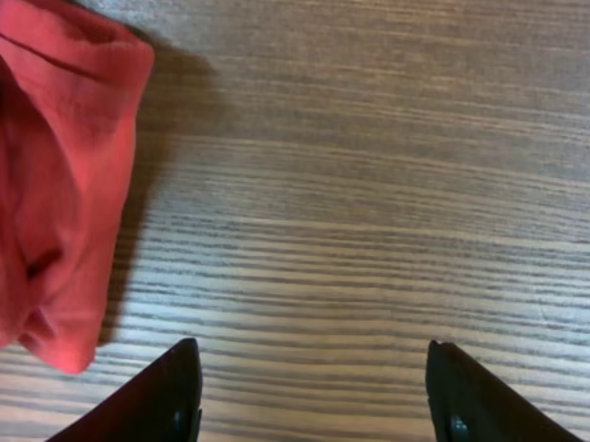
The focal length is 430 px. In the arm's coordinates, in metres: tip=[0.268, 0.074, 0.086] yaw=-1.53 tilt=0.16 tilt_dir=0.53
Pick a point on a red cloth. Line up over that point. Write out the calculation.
Red cloth: at (27, 70)
Where the gripper would land: (341, 220)
Error right in the image ≈ -0.104 m
Error up in the image ≈ 0.062 m
Image right, in the arm's axes = (cos(yaw), sin(yaw)) = (cos(-1.53), sin(-1.53)) = (0.041, -0.999)
Image up, in the arm's axes = (-sin(yaw), cos(yaw)) = (0.999, 0.041)
Move = error right * image right + error up * image up = -0.104 * (0.041, -0.999) + 0.062 * (0.999, 0.041) = (0.058, 0.106) m
Target = tip + move = (0.268, 0.074) + (0.058, 0.106) = (0.326, 0.180) m
Distance to move = sqrt(0.058^2 + 0.106^2) = 0.121 m
Lined up before moving (within 0.02 m)? 0.121 >= 0.02, so no
